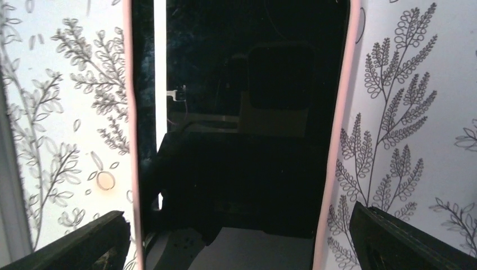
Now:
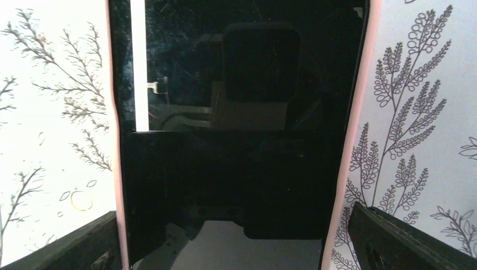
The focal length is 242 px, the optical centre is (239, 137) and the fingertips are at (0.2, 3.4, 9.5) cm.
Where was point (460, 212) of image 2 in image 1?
[461, 205]
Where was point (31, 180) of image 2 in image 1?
[67, 161]
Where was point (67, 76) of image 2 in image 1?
[99, 72]
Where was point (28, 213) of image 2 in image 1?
[63, 190]
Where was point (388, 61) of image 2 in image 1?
[377, 55]
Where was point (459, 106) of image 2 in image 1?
[450, 98]
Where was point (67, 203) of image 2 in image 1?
[94, 182]
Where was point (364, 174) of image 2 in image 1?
[359, 163]
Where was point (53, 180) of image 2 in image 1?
[84, 161]
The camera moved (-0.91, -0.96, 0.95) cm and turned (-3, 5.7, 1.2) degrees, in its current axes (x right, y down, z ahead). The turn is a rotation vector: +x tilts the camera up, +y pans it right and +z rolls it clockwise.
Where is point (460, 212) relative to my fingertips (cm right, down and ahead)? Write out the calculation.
Match in image 1: (461, 205)
Lens distortion: small
Without the rotation = (461, 205) rotated by (3, -5.7, -1.2) degrees = (419, 183)
Parallax in x = 419 - 460 = -41 px
Pixels from centre = 419 - 239 = 180 px
Depth = (focal length × move right - pixels from centre × move ahead) / parallax = (242 × (-0.91) - 180 × 0.95) / (-41) = (-220.22 - 171) / (-41) = -391.22 / (-41) = 9.5 cm
Right of the camera = (x - centre x) × depth / focal length = (460 - 239) × 9.5 / 242 = 8.7 cm
Down from the camera = (y - centre y) × depth / focal length = (212 - 137) × 9.5 / 242 = 2.9 cm
From the fingertips = (right, down, depth) - fingertips = (8.7, 2.9, 9.5) - (0.2, 3.4, 9.5) = (8.5, -0.5, 0.0) cm
Between the fingers? no
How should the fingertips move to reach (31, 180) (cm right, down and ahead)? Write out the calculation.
Match in image 1: (67, 161)
Lens distortion: small
Without the rotation = (67, 161) rotated by (3, -5.7, -1.2) degrees = (29, 154)
Parallax in y = 154 - 180 = -26 px
Pixels from centre = 154 - 137 = 17 px
Depth = (focal length × move down - pixels from centre × move ahead) / parallax = (242 × (-0.96) - 17 × 0.95) / (-26) = (-232.32 - 16.15) / (-26) = -248.47 / (-26) = 9.6 cm
Right of the camera = (x - centre x) × depth / focal length = (31 - 239) × 9.6 / 242 = -8.3 cm
Down from the camera = (y - centre y) × depth / focal length = (180 - 137) × 9.6 / 242 = 1.7 cm
From the fingertips = (right, down, depth) - fingertips = (-8.3, 1.7, 9.6) - (0.2, 3.4, 9.5) = (-8.5, -1.7, 0.1) cm
Between the fingers? no
